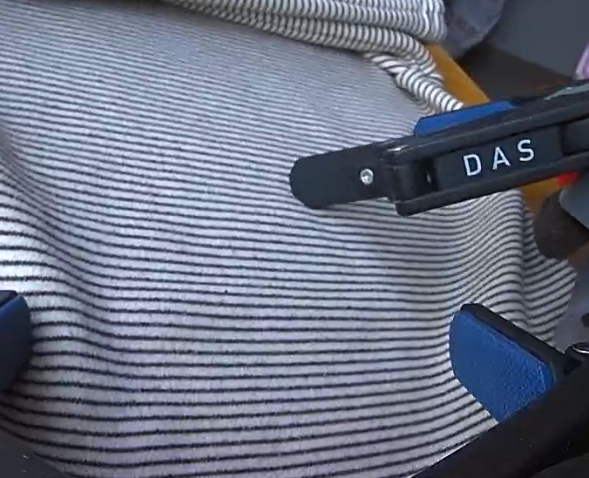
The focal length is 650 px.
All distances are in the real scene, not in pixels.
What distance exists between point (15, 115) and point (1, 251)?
59 millimetres

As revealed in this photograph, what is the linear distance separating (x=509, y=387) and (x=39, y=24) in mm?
200

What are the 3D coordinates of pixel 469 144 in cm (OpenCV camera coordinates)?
(5.5, -2.8, 19.9)

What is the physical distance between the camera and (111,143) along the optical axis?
7.75 inches

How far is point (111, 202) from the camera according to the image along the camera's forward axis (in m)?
0.180

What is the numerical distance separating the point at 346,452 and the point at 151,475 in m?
0.052

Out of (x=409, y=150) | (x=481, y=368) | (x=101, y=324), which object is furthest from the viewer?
(x=409, y=150)

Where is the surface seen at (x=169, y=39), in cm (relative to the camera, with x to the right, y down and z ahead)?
(-5.0, -8.0, 25.2)

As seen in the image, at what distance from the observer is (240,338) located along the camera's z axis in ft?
0.558

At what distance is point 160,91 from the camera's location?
0.740 feet

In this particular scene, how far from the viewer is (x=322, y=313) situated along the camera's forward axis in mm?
189

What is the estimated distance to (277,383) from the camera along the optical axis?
0.166 meters

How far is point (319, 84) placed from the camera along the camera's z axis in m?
0.289

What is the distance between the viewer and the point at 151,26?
25.3 centimetres

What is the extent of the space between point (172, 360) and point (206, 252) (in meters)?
0.039

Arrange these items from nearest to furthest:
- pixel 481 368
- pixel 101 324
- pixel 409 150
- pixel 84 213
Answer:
pixel 481 368
pixel 101 324
pixel 84 213
pixel 409 150

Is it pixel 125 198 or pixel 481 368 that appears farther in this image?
pixel 125 198

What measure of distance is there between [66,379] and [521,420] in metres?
0.097

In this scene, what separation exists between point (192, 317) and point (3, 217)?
5.4 centimetres

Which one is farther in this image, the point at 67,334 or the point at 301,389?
the point at 301,389

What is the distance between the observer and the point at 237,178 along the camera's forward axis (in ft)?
0.697

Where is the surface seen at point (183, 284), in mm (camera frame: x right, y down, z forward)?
(-29, 12, 172)
